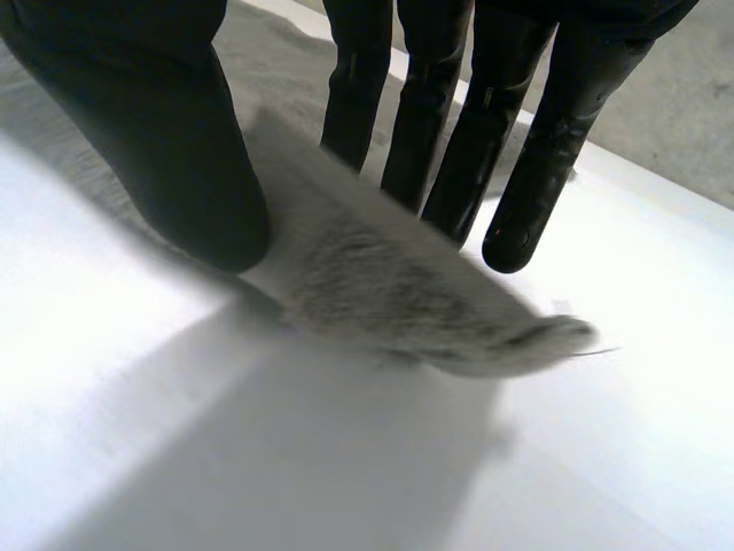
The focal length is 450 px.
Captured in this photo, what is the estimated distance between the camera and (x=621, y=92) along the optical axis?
540 mm

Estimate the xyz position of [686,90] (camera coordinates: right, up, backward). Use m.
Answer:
(0.369, 0.207, -0.510)

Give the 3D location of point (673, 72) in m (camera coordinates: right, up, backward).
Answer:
(0.354, 0.227, -0.510)

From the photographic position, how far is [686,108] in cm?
51.7

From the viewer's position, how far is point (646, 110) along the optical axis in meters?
0.54

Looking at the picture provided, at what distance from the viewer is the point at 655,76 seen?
20.43 inches

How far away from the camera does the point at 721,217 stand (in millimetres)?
481

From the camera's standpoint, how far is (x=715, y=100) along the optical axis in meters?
0.50

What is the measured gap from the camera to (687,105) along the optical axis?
0.52 m

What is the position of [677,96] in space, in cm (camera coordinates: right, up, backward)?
(36.3, 20.2, -51.7)

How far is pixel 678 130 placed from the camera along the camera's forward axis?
1.734ft

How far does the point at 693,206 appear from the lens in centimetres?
48.1
